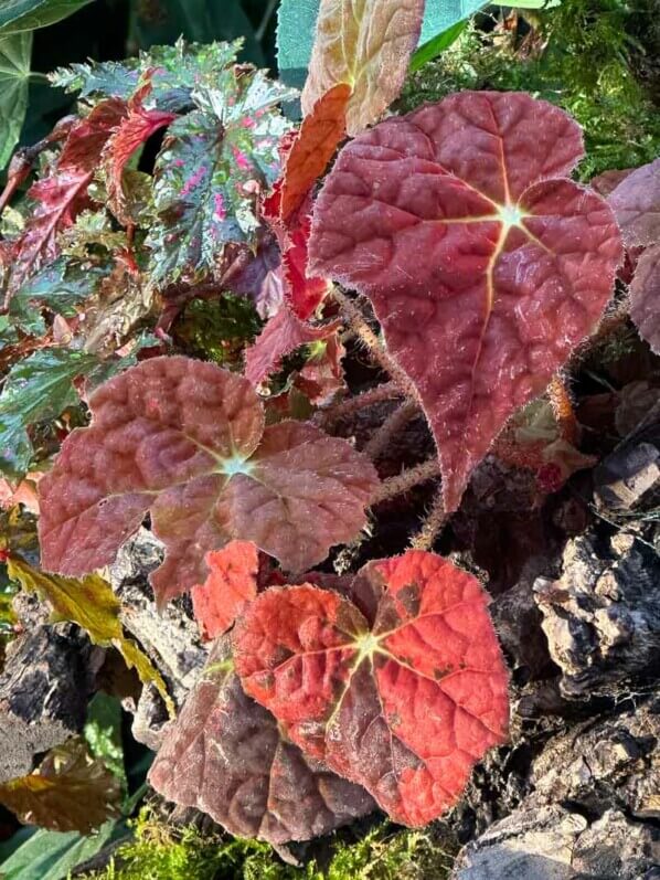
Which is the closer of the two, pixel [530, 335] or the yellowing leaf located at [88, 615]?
Pixel [530, 335]
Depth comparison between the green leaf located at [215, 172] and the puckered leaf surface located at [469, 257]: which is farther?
The green leaf
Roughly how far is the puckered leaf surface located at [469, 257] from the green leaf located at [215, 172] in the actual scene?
11.1 centimetres
